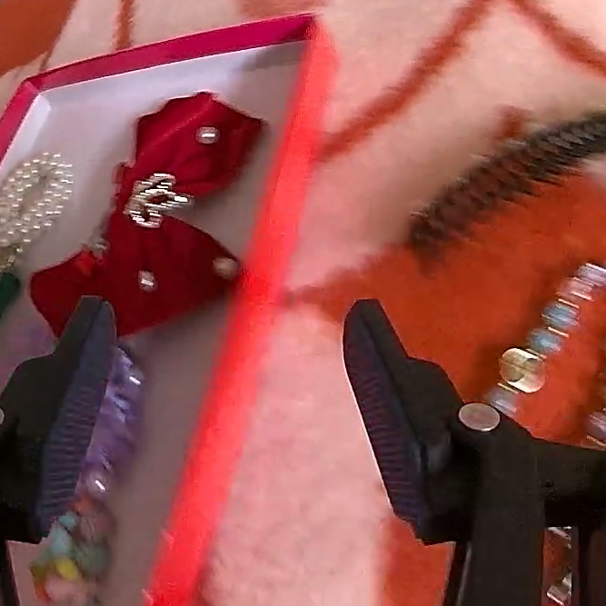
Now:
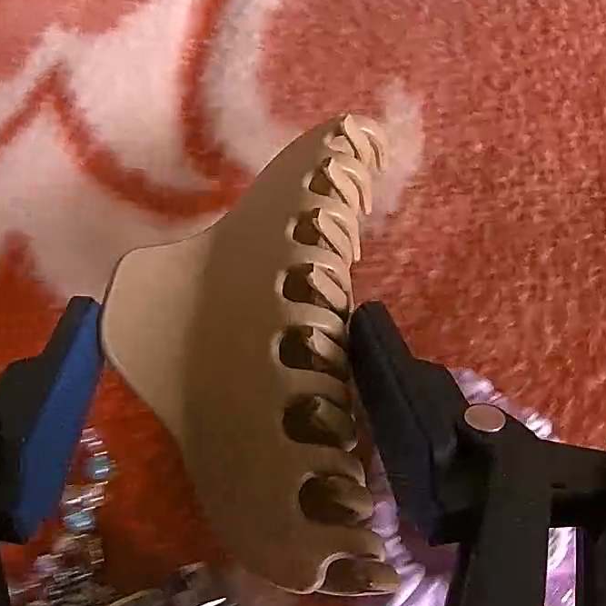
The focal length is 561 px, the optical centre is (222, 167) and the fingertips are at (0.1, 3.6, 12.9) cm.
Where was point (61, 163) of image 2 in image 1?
[536, 45]
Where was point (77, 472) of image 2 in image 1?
out of view
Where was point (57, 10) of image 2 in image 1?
out of view
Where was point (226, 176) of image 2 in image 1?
out of view
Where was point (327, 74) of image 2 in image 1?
out of view
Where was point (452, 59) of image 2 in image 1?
out of view
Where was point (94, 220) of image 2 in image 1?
[585, 94]
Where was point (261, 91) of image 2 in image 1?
out of view
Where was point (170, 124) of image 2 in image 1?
out of view
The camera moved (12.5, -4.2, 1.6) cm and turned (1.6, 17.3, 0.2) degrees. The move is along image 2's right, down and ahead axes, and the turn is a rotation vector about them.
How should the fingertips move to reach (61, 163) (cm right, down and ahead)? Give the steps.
In image 1: (536, 45)
Lens distortion: too large to triangulate
Depth ≈ 21.1 cm
Right of the camera ≈ -6.2 cm
Down from the camera ≈ -0.2 cm
Offset = (right, down, depth) − fingertips = (-6.2, -0.2, 21.1) − (0.1, 3.6, 12.9) = (-6.3, -3.8, 8.2) cm
Would closing now pinch that exact spot? no
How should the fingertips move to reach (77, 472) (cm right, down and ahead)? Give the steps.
In image 1: out of view, so can't triangulate
Depth ≈ 15.0 cm
Right of the camera ≈ -4.4 cm
Down from the camera ≈ 9.4 cm
Offset = (right, down, depth) − fingertips = (-4.4, 9.4, 15.0) − (0.1, 3.6, 12.9) = (-4.5, 5.8, 2.1) cm
Would closing now pinch that exact spot? no
